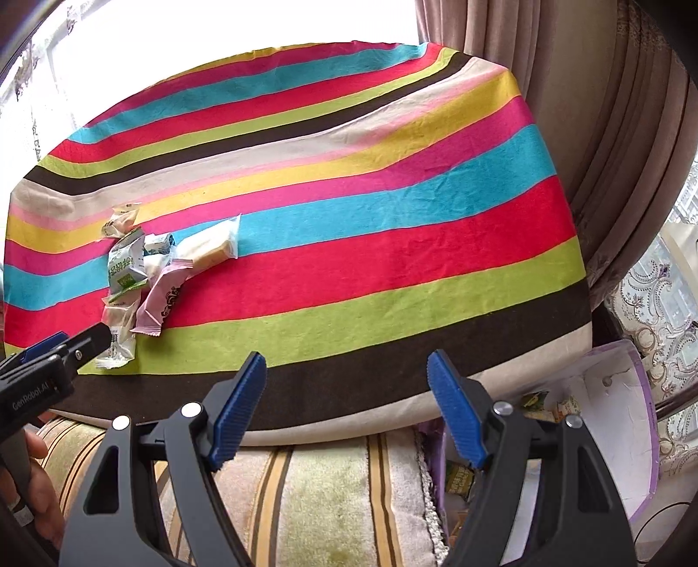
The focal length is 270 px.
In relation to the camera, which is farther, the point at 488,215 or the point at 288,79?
the point at 288,79

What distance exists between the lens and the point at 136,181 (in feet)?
1.09

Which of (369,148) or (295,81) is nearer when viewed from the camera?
(369,148)

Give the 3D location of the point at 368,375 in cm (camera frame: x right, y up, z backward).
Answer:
(1.4, -6.1, -17.8)

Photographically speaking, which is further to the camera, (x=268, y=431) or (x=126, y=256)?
(x=126, y=256)

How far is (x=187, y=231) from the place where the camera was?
0.879ft

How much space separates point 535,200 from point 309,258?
0.24 m

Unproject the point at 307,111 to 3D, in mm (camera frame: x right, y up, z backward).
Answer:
(-71, 305, -393)

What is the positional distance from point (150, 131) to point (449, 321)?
609mm

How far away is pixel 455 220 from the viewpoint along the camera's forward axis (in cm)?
26.3

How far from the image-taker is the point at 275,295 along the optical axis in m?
0.22

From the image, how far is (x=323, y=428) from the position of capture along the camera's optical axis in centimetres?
15.8

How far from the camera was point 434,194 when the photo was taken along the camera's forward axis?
282mm

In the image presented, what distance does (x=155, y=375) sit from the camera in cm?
17.3

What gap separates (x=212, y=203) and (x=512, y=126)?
0.38 m

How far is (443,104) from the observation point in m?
0.27

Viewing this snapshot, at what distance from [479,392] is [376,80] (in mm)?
514

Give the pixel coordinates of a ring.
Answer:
(20,513)
